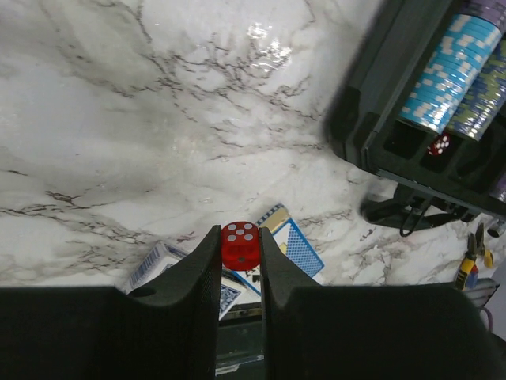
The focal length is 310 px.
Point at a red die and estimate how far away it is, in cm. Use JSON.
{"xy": [239, 235], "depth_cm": 12.8}
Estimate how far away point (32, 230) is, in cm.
18.2
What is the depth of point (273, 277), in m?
0.09
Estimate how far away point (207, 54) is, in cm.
18.1
